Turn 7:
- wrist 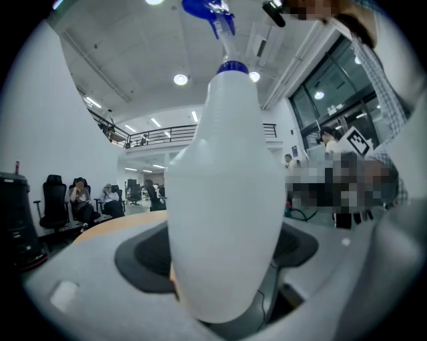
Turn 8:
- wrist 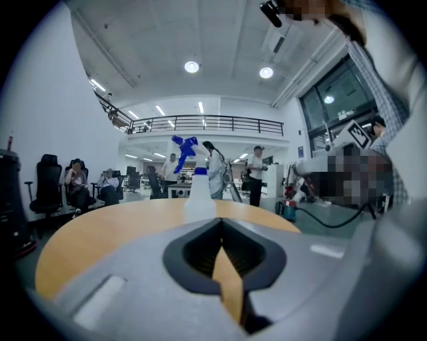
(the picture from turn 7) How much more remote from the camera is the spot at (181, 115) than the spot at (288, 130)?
Roughly 1.58 m farther from the camera.
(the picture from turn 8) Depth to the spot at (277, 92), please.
Estimated at 3.19 m.
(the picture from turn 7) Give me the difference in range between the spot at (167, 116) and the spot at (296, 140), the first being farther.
It's 1.78 m farther away.
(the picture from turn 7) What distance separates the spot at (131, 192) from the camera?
It's roughly 3.72 m from the lens.
